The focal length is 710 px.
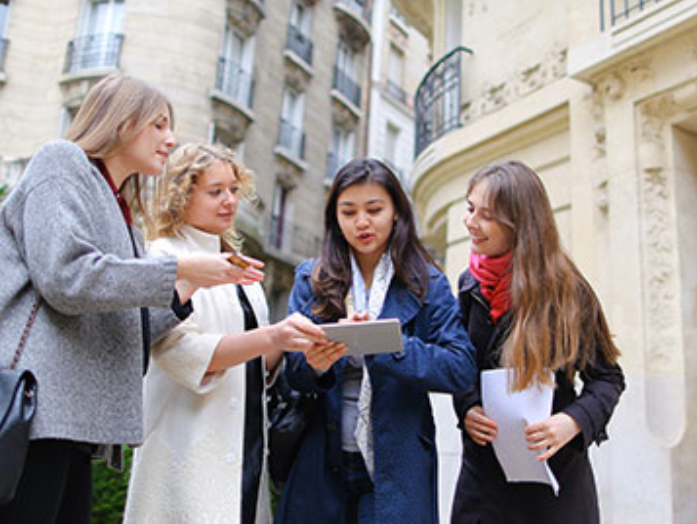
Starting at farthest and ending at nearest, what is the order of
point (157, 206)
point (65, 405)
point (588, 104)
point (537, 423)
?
point (588, 104)
point (157, 206)
point (537, 423)
point (65, 405)

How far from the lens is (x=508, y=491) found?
92.2 inches

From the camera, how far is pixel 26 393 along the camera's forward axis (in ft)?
5.49

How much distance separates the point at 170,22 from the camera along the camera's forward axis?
17.9m

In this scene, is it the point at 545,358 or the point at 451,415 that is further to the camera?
the point at 451,415

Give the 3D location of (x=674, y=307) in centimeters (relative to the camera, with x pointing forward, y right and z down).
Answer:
(546, 254, 36)

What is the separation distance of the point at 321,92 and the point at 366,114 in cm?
282

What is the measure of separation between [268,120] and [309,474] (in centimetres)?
1894

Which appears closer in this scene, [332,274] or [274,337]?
[274,337]

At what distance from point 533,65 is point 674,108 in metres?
1.95

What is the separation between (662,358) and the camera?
5439mm

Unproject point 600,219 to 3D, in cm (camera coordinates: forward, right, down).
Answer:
(614, 221, -37)

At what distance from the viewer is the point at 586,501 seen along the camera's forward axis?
7.67 ft

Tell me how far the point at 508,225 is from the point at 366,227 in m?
0.52

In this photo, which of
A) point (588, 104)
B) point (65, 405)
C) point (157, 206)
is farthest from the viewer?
point (588, 104)

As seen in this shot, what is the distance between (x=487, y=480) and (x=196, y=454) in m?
0.95

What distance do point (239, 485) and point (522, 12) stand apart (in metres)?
6.81

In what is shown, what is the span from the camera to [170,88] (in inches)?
696

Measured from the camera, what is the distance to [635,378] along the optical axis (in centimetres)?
541

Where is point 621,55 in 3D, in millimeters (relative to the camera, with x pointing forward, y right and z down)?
(5782, 2281, -1718)

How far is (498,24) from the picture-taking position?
7.98 m

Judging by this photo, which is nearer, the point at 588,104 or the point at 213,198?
the point at 213,198

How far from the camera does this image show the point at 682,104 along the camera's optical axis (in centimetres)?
561
